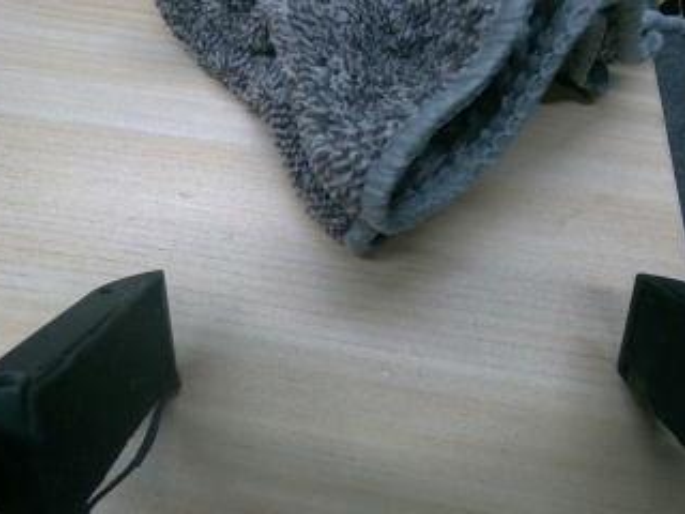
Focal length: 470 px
Operator: Depth reading at point (461, 61), in cm? A rough figure will do.
Robot: approximately 8 centimeters
Operator: Between point (294, 95) and the grey cloth at (384, 97), what's the distance, in cm? A rough figure will do.
Robot: approximately 2 centimeters
Operator: Point (260, 266) is how far from point (80, 206), in cm? A rough figure will do.
Robot: approximately 5 centimeters
Operator: How far is the grey cloth at (384, 97) from me, looking through this camera, in cm? A rough figure will do.
Robot: approximately 9 centimeters
Operator: distance camera point (260, 266)
Use cm. A rough figure will do.
Robot: approximately 11 centimeters
Operator: Which lies at the greater depth: point (144, 461) or point (80, 206)?
Robot: point (80, 206)
